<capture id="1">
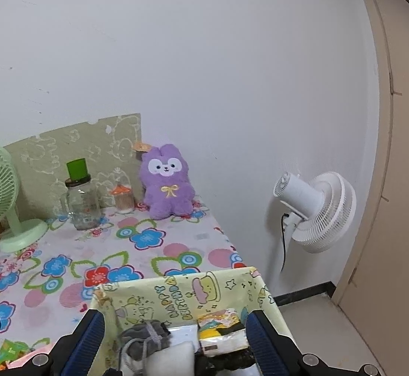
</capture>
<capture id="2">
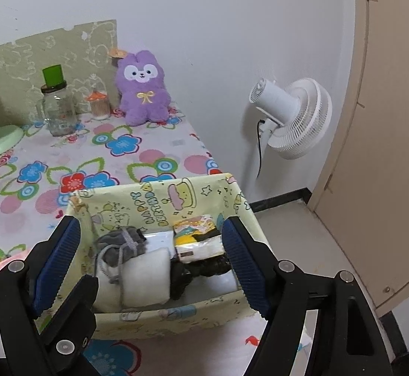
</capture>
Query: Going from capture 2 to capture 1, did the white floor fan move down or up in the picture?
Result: Down
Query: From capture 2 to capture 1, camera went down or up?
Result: Up
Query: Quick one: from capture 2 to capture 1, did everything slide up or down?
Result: Down
